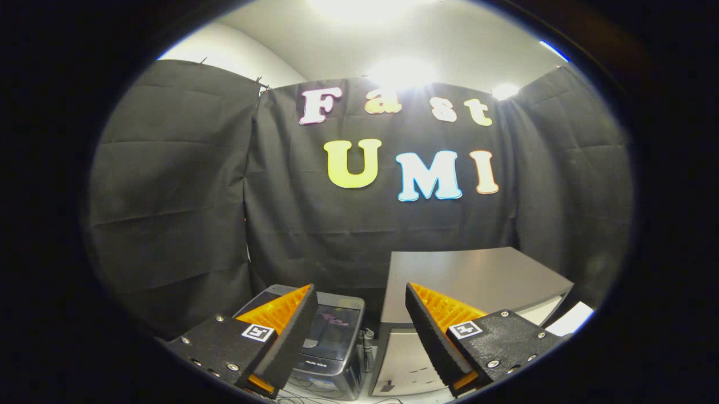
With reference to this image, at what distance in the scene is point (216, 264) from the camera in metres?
0.675

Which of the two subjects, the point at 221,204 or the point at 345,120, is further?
the point at 345,120

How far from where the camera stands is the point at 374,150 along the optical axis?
1.026m

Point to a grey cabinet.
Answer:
[473,276]

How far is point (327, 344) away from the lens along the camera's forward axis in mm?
323

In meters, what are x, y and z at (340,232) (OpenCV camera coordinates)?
(-0.102, 0.189, 0.995)

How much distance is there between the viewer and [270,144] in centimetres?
97.0

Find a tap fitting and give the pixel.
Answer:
(367, 341)

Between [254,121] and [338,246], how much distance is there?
3.430ft

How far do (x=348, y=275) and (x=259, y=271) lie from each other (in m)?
0.522

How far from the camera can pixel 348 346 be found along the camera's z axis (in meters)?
0.318

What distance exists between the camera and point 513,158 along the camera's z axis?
2.743ft

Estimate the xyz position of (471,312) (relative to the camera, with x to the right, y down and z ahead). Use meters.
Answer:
(0.069, 0.077, 0.079)

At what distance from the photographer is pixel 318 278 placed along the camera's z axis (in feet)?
3.120

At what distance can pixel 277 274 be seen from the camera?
0.909m

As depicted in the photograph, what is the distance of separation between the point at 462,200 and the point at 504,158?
450 mm

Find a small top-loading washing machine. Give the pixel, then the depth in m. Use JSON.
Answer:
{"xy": [330, 344], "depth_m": 0.324}

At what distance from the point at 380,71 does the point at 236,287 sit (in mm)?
3194

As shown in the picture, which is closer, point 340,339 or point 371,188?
point 340,339
